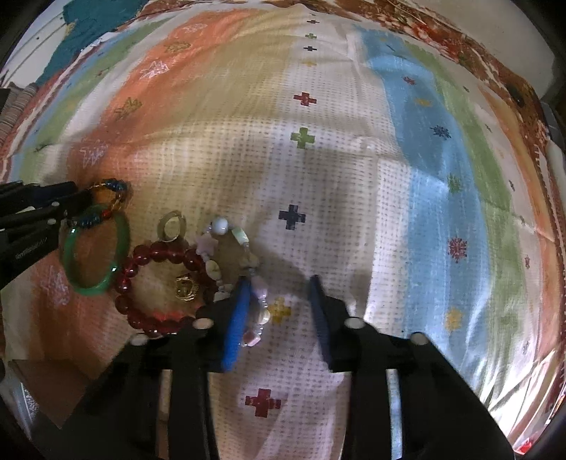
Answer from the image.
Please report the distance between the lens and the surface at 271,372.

About 10.3 cm.

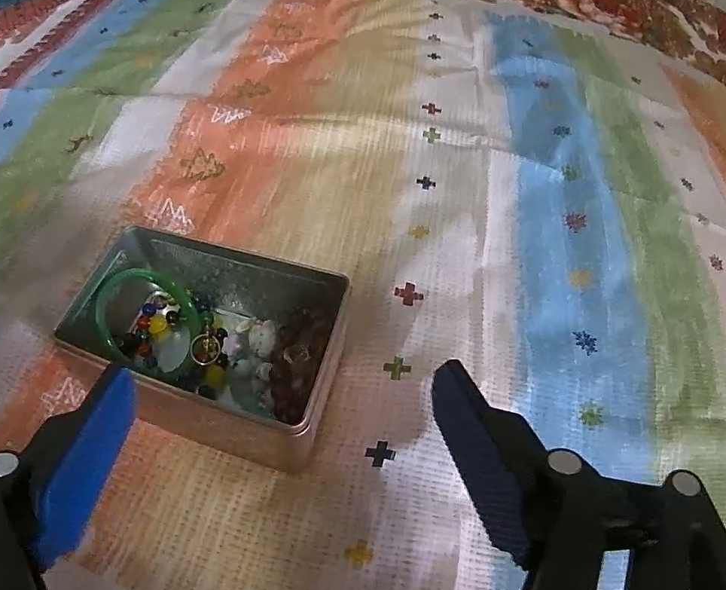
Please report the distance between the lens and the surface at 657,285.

About 34.8 cm.

